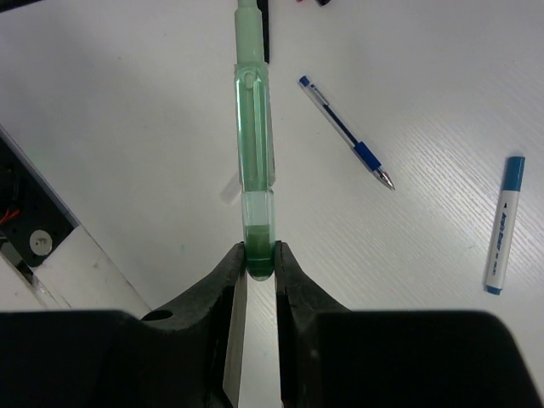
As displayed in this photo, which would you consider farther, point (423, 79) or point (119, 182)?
point (119, 182)

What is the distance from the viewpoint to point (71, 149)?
0.379 m

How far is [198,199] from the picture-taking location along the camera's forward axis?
35.1 cm

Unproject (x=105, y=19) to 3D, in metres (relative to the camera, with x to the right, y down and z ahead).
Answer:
(-0.185, -0.207, 0.366)

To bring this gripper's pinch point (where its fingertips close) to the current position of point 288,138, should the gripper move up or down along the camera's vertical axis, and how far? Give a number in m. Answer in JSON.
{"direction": "up", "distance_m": 0.086}

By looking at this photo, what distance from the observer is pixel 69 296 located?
385 millimetres

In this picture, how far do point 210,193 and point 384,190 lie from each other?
173 mm

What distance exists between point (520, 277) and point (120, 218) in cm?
39.8

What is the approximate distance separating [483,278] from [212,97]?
1.019ft

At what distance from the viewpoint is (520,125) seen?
0.291 m

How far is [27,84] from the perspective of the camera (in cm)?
38.8

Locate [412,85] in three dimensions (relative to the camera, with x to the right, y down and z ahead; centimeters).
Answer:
(12.8, -11.1, 30.7)

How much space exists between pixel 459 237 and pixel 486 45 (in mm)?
172

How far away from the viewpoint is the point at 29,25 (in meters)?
0.386

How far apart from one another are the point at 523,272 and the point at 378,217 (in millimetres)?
133

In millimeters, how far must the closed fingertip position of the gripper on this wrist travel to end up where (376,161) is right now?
198

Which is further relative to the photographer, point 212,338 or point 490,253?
point 490,253

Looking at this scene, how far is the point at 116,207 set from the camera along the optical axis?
1.213 ft

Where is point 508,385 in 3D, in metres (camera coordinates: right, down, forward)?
(0.021, 0.016, 0.029)

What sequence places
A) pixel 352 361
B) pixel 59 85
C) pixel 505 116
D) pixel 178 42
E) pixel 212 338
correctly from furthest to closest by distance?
pixel 59 85, pixel 178 42, pixel 505 116, pixel 212 338, pixel 352 361

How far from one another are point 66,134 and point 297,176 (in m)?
0.269

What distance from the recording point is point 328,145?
1.062 ft

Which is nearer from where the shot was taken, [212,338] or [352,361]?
[352,361]

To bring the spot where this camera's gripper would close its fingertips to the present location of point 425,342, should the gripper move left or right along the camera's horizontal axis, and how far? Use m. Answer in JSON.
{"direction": "right", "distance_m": 0.020}

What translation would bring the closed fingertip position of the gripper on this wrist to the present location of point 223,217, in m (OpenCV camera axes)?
(-0.047, -0.008, 0.197)

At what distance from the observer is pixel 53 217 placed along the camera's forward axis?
381 mm

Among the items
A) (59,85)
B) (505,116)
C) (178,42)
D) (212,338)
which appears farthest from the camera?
(59,85)
